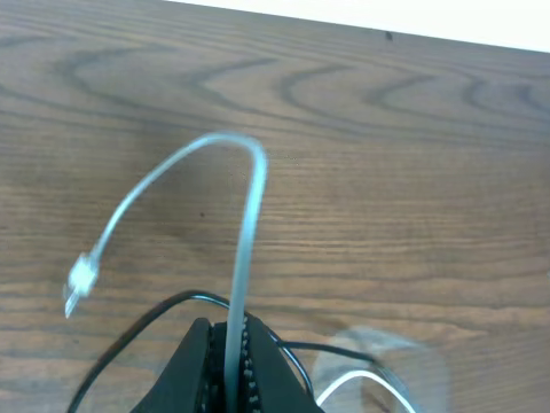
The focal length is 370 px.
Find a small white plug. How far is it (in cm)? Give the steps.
Pixel: (84, 271)
Edges: (65, 308), (91, 261)
Span in the image = √((91 − 65)² + (308 − 261)²) = 54 px
Actual span ≈ 3.6 cm
Distance = focal length × actual span / span in the image = 370 × 3.6 / 54 = 24.7 cm
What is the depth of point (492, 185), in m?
0.40
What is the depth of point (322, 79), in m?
0.39
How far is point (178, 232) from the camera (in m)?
0.29
